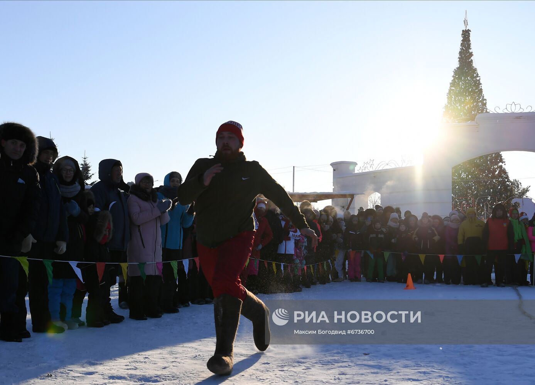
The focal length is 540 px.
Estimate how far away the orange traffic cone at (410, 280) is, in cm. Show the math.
Edges: (410, 273), (406, 289)
True size: about 34.3 cm
Size in the image = sqrt((410 - 406)^2 + (289 - 273)^2) = 16 px
Depth = focal length * true size / size in the image = 540 * 34.3 / 16 = 1157.6 cm
